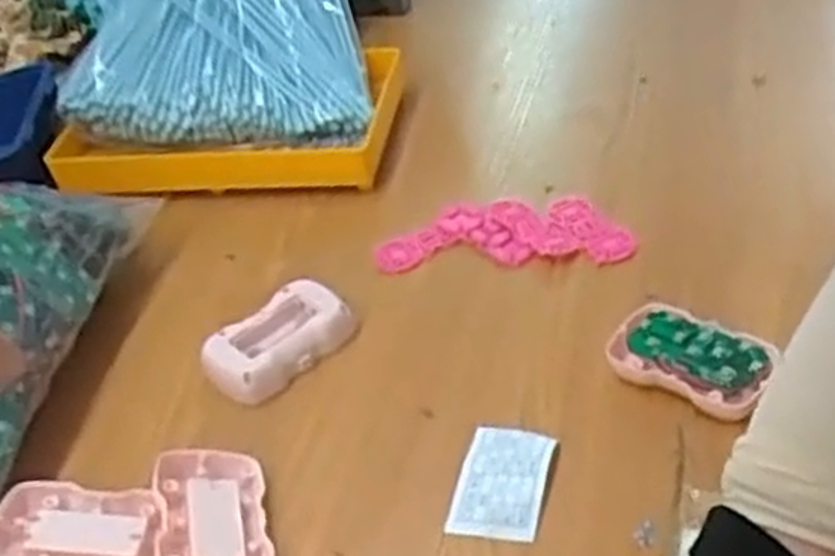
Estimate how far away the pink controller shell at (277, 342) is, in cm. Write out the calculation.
Edge pixels: (214, 385), (342, 298)
Physical span: about 9.6 cm
Apparent span = sqrt((342 - 214)^2 + (385 - 298)^2) = 155 px
Focal length: about 1070 px
Depth = focal length * physical span / apparent span = 1070 * 9.6 / 155 = 66.3 cm
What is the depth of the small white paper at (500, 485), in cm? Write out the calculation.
Edge pixels: (515, 428), (488, 539)
Physical span: about 6.1 cm
Apparent span = sqrt((515 - 488)^2 + (539 - 428)^2) = 114 px
Depth = focal length * physical span / apparent span = 1070 * 6.1 / 114 = 57.3 cm
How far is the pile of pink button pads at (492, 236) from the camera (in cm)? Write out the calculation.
Edge pixels: (375, 249), (635, 239)
Physical span: about 18.0 cm
Apparent span = sqrt((635 - 375)^2 + (249 - 239)^2) = 260 px
Depth = focal length * physical span / apparent span = 1070 * 18.0 / 260 = 74.1 cm
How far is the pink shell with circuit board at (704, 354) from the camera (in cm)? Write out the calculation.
Edge pixels: (617, 327), (763, 388)
Physical span: about 9.2 cm
Apparent span = sqrt((763 - 617)^2 + (388 - 327)^2) = 158 px
Depth = focal length * physical span / apparent span = 1070 * 9.2 / 158 = 62.3 cm
